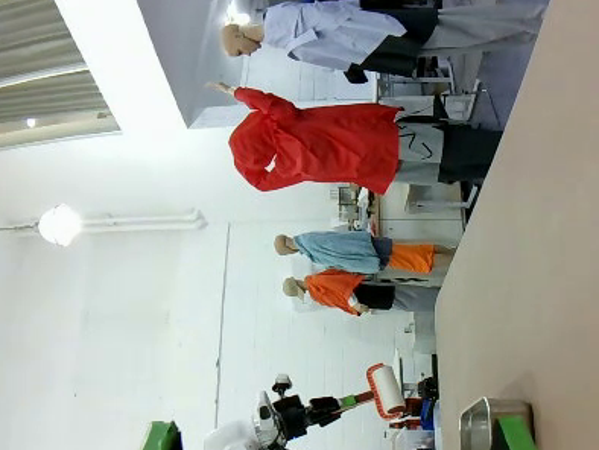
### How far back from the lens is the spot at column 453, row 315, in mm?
It's about 1086 mm away.

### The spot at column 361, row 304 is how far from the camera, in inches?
It's roughly 203.9 in from the lens.

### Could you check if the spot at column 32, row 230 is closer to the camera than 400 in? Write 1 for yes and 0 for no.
1

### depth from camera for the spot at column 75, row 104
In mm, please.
The camera is 4712 mm from the spot at column 75, row 104.

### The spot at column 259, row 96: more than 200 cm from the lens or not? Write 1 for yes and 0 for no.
1

